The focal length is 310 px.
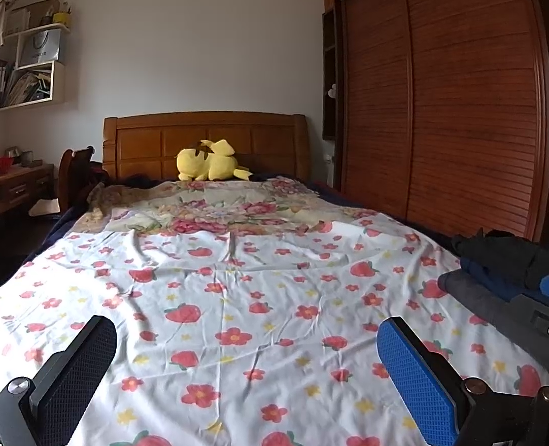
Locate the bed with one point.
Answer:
(229, 290)

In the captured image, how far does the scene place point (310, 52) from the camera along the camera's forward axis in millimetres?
2210

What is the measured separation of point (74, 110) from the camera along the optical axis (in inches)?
70.08

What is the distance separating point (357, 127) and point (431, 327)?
153.0cm

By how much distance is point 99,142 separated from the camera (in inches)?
74.06

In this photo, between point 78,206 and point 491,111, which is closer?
point 491,111

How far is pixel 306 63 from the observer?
2.219 meters

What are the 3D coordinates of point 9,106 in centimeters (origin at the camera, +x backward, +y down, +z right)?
(-145.7, -78.0, -173.4)

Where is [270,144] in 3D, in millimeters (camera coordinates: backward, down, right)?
(-2141, -538, -22)

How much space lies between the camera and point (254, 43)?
207.2 cm

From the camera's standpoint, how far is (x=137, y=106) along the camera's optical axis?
1919 millimetres

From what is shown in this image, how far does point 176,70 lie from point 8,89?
124.2cm

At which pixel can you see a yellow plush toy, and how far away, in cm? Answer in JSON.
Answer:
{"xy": [209, 161], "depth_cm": 191.7}

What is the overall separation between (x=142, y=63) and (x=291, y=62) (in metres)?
1.088

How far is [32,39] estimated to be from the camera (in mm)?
1468

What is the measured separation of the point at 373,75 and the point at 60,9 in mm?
2265

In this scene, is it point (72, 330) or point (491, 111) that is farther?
point (491, 111)

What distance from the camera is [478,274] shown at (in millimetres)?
568

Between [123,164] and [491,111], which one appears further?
[123,164]
